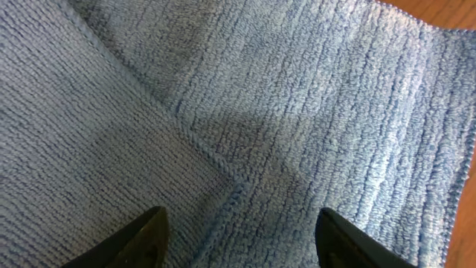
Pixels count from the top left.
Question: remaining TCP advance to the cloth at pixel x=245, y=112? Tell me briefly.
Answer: Roughly 3.4cm ahead of the tips.

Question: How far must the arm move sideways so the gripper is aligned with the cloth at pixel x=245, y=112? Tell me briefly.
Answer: Estimate: 0.4cm right.

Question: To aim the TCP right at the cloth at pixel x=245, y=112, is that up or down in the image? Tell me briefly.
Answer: Up in the wrist-cam view.

